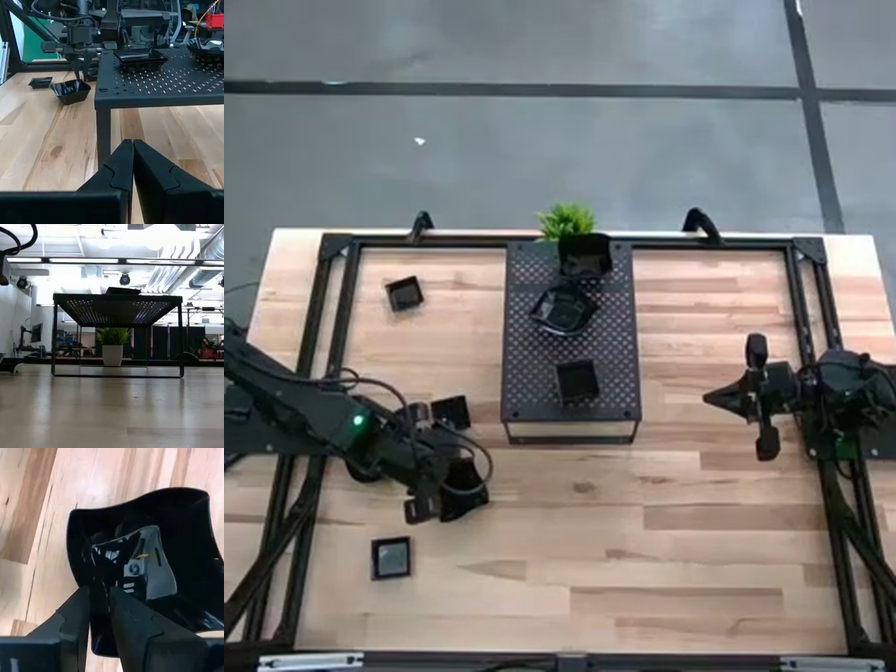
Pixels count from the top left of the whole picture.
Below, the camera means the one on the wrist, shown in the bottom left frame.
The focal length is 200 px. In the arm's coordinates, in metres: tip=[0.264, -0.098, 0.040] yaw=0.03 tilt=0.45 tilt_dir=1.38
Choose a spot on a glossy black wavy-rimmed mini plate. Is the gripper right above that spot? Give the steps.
Glossy black wavy-rimmed mini plate: pixel (176, 566)
Going straight down, the gripper lands at: (91, 592)
Offset right in the picture ≈ 0.051 m
Offset up in the picture ≈ 0.017 m
Picture right, in the arm's axes = (cos(yaw), sin(yaw)) = (cos(0.03), sin(0.03)) = (1.000, 0.030)
Picture up, in the arm's axes = (-sin(yaw), cos(yaw)) = (-0.030, 1.000)
Move = offset right * picture right + offset up * picture up = 0.051 * (1.000, 0.030) + 0.017 * (-0.030, 1.000) = (0.050, 0.019) m
Goal = tip + move = (0.264, -0.098) + (0.050, 0.019) = (0.314, -0.079) m
Length of the move = sqrt(0.050^2 + 0.019^2) = 0.053 m
Lined up (within 0.02 m)? 0.053 >= 0.02, so no
